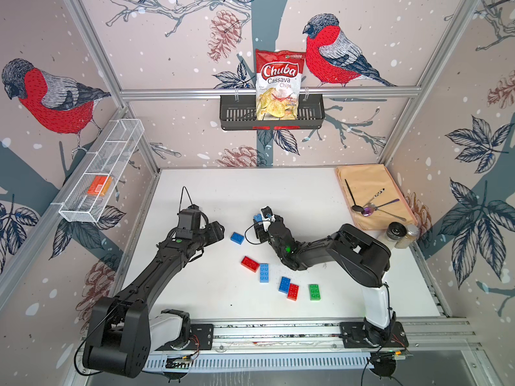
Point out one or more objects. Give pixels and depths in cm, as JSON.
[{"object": "blue small lego brick", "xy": [284, 285], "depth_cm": 83.7}, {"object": "black lid shaker", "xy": [397, 226], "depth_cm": 86.4}, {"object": "purple spoon", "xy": [367, 211], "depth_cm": 104.8}, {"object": "silver spoon", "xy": [373, 205], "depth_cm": 105.4}, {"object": "spoon with patterned handle", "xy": [379, 193], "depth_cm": 110.5}, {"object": "yellow cloth mat", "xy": [377, 199], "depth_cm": 109.3}]
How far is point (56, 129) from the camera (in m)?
0.673
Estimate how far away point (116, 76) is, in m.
0.898
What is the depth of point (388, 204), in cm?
106.9
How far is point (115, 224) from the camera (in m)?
0.941
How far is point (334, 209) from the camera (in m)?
1.082
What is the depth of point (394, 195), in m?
1.107
